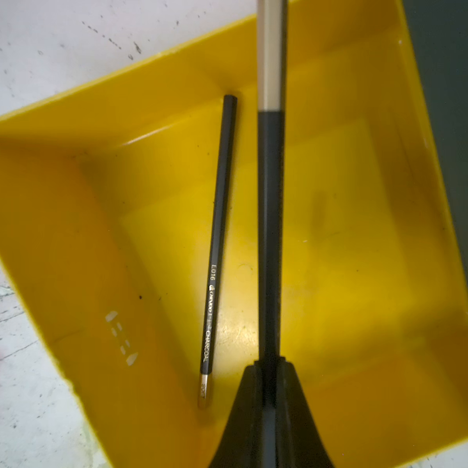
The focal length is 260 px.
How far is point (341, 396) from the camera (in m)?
0.162
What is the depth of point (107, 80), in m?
0.089
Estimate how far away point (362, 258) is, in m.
0.165
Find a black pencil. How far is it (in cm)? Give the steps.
Pixel: (231, 101)
Edge pixels: (202, 407), (230, 95)
Apparent size = sqrt((230 - 202)^2 + (407 - 95)^2) = 313 px
Actual size ≈ 17.7 cm
Distance from the camera = focal length * actual size / apparent size = 260 * 17.7 / 313 = 14.7 cm
